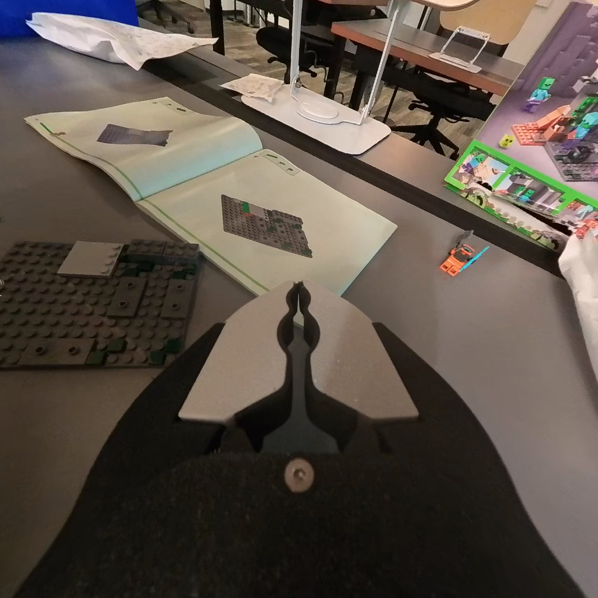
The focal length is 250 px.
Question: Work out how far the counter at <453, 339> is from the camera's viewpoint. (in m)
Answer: approx. 0.204 m

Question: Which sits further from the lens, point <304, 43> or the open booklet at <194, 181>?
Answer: point <304, 43>

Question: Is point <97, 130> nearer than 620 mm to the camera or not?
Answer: yes

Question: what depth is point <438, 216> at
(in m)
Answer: approx. 0.310 m

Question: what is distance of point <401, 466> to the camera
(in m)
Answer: approx. 0.051 m

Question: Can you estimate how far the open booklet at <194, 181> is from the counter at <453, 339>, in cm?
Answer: approx. 28.8 cm

